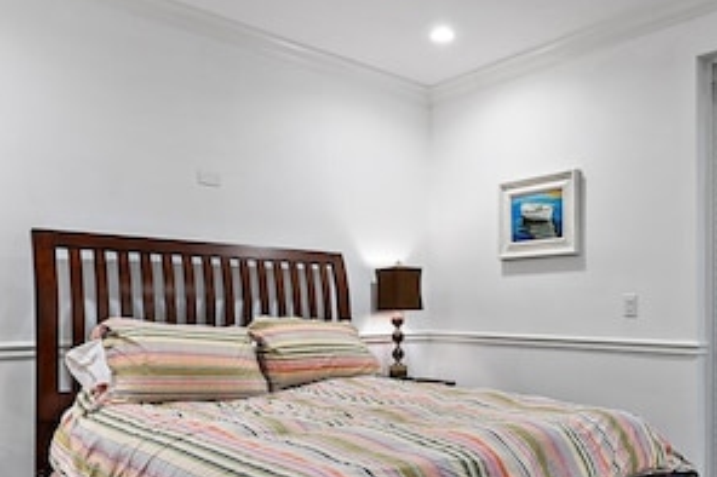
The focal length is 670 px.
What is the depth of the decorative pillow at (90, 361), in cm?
295.9
